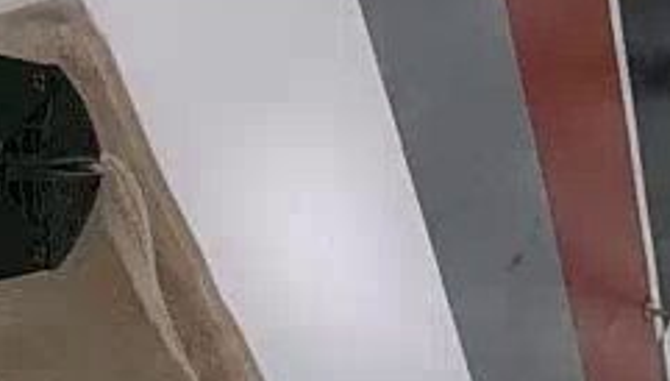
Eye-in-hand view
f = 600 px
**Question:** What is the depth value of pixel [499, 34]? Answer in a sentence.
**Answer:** The camera is separated from pixel [499, 34] by 2.05m.

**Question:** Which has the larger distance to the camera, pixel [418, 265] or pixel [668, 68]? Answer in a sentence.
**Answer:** Between pixel [418, 265] and pixel [668, 68], the one lying at greater depth is pixel [668, 68].

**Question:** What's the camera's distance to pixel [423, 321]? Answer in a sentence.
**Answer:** The estimated depth of pixel [423, 321] from the camera is 0.51m.

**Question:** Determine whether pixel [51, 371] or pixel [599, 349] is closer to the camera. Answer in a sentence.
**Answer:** In the comparison between pixel [51, 371] and pixel [599, 349], the closer to the camera is pixel [51, 371].

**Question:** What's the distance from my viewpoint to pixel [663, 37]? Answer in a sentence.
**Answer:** The camera is separated from pixel [663, 37] by 3.19m.

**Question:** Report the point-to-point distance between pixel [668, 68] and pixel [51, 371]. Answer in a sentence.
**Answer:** Measured in 3D, the distance from pixel [668, 68] to pixel [51, 371] is 3.65m.

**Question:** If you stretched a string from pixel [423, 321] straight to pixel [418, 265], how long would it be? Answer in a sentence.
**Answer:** The real-world distance between pixel [423, 321] and pixel [418, 265] is approximately 0.05m.

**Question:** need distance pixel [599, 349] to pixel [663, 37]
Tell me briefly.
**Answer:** Straight-line distance, pixel [599, 349] to pixel [663, 37]: 1.64m.

